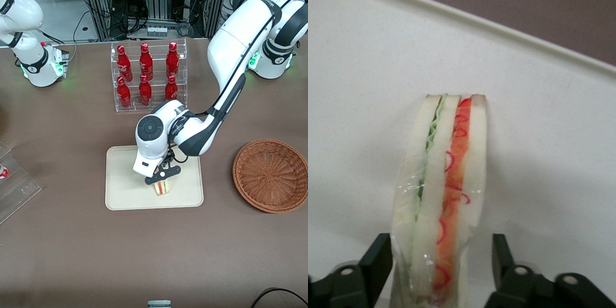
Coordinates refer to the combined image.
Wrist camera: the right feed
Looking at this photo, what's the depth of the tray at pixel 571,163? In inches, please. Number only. 8
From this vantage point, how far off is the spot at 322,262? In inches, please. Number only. 9
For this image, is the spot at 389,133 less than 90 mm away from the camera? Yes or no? No.
